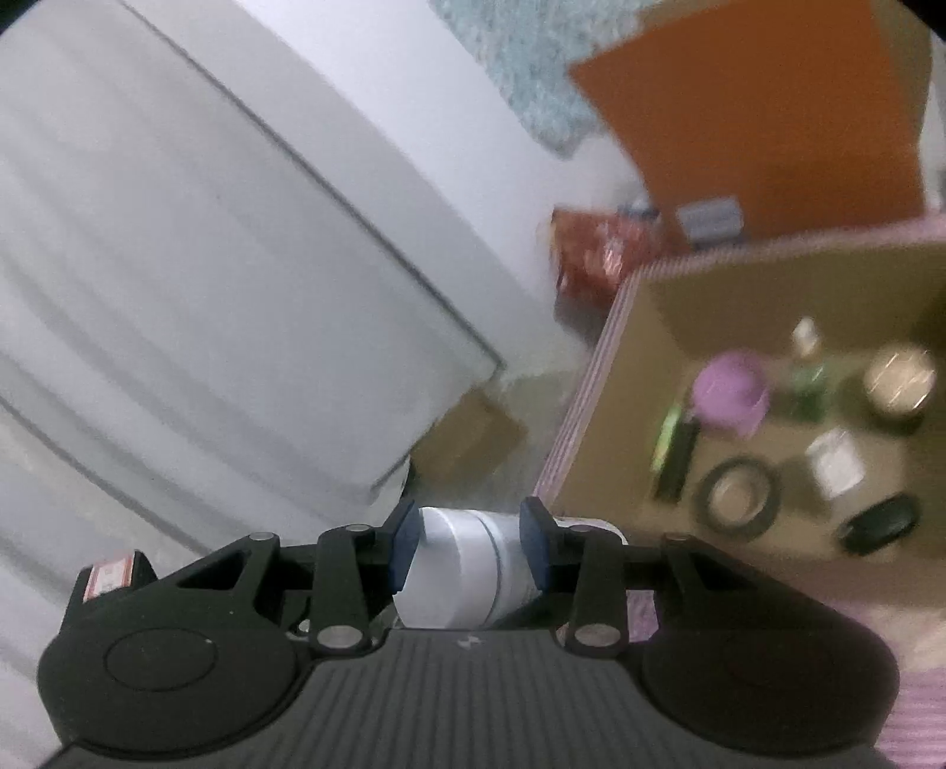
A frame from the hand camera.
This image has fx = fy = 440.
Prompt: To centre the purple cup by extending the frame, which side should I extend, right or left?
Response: right

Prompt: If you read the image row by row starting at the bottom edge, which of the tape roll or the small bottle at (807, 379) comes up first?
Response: the tape roll

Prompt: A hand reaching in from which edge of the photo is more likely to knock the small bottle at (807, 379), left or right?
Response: right

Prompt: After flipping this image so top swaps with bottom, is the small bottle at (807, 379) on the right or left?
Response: right

